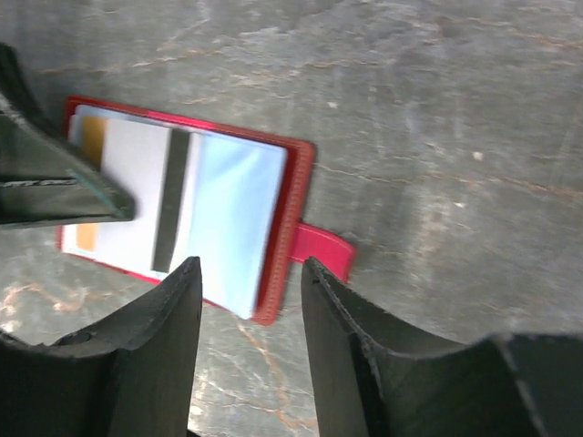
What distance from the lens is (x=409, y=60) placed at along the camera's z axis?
0.624 feet

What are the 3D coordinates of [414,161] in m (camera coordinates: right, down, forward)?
(0.059, -0.028, 0.197)

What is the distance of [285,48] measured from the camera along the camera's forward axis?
0.203m

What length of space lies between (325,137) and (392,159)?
35mm

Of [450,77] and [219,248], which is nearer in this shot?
[450,77]

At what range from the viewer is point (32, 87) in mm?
245

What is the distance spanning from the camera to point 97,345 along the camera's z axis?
0.065m

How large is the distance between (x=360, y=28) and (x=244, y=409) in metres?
0.225

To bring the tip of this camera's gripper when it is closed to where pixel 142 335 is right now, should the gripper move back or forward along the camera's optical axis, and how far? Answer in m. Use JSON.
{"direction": "back", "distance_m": 0.075}

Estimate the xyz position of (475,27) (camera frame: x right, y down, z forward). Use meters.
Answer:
(0.081, -0.085, 0.182)

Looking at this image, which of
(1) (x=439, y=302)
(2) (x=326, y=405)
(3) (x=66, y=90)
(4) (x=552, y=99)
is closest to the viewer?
(2) (x=326, y=405)

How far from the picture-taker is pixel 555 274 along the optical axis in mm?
190

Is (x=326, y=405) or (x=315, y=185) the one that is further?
(x=315, y=185)

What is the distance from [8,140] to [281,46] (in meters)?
0.151

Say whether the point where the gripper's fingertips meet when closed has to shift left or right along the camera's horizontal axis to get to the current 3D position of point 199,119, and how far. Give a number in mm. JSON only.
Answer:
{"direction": "left", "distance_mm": 37}

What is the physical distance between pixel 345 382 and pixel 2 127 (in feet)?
0.702

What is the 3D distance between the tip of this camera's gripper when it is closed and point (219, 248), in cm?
7.2

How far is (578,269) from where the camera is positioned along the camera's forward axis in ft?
0.616

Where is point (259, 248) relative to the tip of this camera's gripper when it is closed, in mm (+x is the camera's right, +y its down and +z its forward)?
(-2, -1, 63)

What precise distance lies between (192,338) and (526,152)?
0.540ft

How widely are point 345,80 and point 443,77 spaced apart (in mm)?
44

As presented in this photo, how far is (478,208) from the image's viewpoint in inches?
7.61

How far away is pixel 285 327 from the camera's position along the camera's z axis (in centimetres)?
22.7

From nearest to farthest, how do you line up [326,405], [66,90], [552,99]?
[326,405] → [552,99] → [66,90]

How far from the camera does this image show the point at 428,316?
0.678ft

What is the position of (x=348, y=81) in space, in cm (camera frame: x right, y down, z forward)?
(2.8, -6.8, 19.8)
